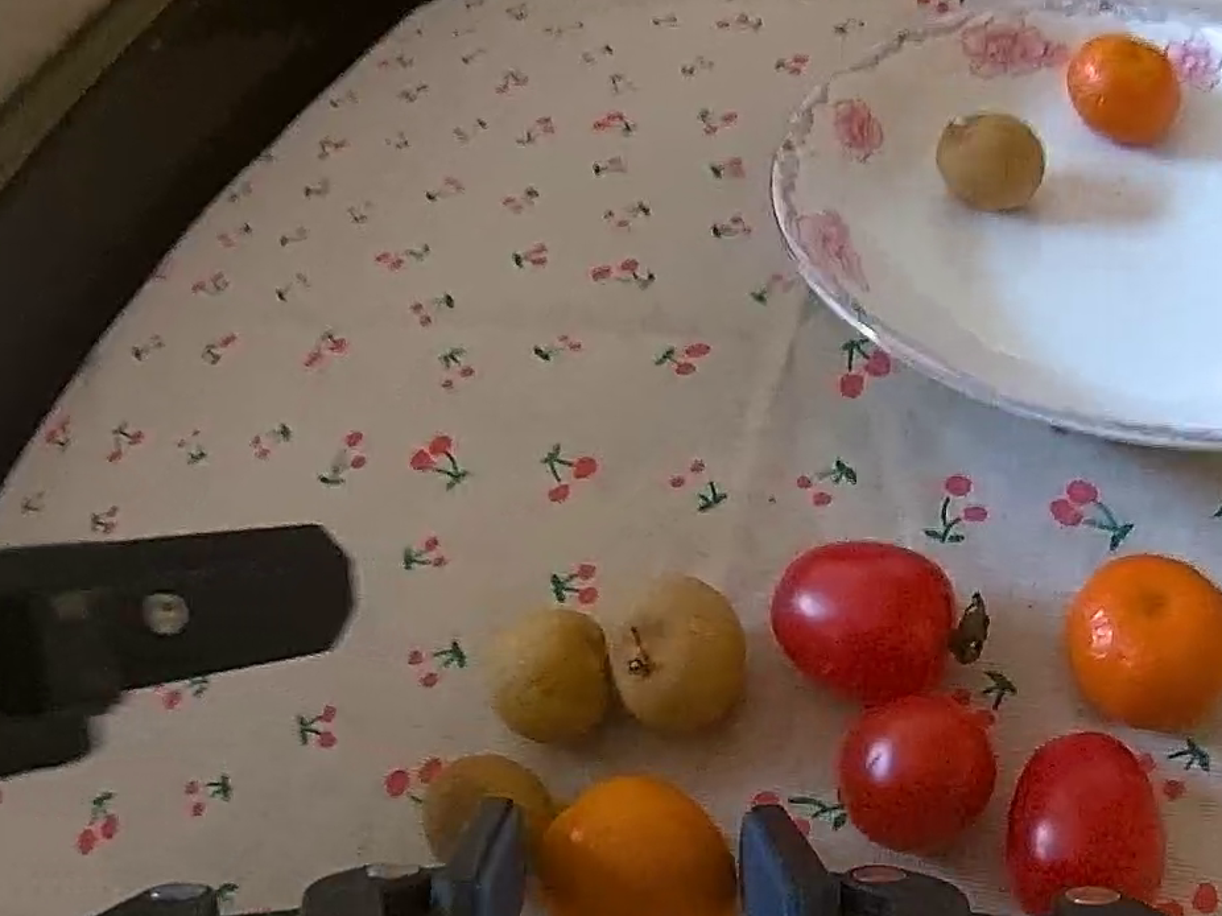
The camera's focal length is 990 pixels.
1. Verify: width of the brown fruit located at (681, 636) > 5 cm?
no
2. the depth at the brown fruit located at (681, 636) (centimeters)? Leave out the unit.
18
